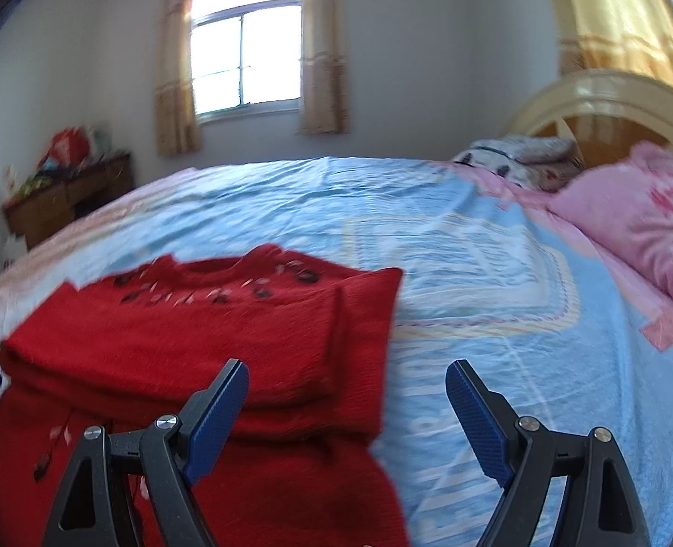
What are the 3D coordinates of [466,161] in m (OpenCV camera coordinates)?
(0.594, -0.522, 1.165)

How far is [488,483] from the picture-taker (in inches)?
4.03

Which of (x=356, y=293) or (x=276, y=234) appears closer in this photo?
(x=356, y=293)

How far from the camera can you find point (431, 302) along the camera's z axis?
255mm

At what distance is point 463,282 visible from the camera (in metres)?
0.280

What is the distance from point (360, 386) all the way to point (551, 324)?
195 millimetres

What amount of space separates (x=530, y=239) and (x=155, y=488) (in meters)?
0.476

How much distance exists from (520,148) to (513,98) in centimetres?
68.0

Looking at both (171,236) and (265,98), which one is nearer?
(171,236)

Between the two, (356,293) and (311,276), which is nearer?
(356,293)

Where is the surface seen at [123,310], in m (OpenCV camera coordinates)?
(-0.221, 0.036, 0.237)

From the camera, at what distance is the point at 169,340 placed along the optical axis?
0.189 metres

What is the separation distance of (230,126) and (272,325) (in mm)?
2187

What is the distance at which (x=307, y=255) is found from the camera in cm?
30.7

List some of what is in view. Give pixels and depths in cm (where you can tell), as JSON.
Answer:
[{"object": "sweater", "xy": [193, 327], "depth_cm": 20.5}, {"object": "pink pillow", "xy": [648, 224]}, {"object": "folded grey blanket", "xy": [522, 149], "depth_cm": 85.9}, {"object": "cream headboard", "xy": [601, 97]}]

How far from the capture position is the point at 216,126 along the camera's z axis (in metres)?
1.881

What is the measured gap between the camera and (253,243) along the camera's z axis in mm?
377

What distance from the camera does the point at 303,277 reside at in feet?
0.916
